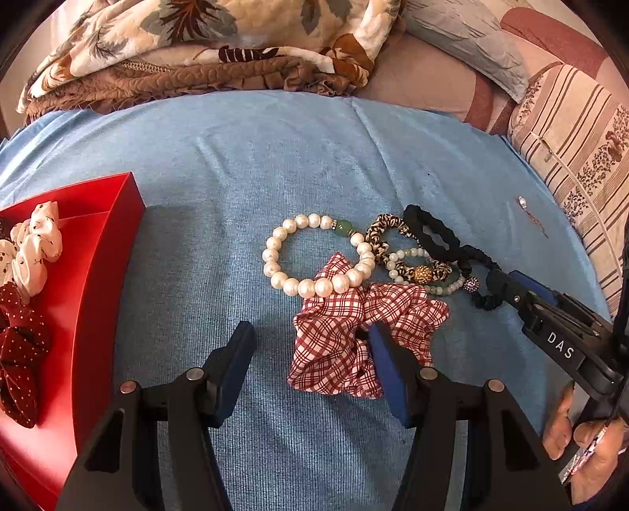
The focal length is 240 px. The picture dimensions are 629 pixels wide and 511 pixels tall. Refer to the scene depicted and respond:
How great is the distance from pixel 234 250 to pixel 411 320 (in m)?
0.110

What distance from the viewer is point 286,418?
0.101 meters

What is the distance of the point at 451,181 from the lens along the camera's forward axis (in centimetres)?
23.0

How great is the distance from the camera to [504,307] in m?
0.156

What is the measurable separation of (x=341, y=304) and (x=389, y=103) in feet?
1.361

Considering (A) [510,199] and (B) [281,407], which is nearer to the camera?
(B) [281,407]

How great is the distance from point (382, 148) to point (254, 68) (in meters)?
0.230

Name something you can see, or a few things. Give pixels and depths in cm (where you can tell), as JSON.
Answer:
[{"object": "pearl bracelet", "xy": [315, 256]}, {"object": "red-and-white checked scrunchie", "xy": [334, 338], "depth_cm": 10.6}, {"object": "white spotted scrunchie", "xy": [34, 252]}, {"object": "blue bedspread", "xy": [244, 157], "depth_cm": 19.0}]

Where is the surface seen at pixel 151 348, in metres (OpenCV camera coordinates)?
(-0.088, 0.047, 0.105)

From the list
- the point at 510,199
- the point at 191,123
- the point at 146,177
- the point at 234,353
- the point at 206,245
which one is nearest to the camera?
the point at 234,353

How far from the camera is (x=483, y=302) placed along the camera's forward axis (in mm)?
153

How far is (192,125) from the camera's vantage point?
21.2 centimetres

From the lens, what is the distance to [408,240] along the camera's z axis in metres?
0.175

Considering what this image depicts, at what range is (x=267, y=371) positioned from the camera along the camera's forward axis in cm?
11.3

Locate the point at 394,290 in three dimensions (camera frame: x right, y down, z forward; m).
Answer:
(0.043, 0.014, 0.124)

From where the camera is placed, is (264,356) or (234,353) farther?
(264,356)

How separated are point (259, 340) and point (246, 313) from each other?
0.017m

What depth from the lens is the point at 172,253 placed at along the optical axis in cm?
13.6
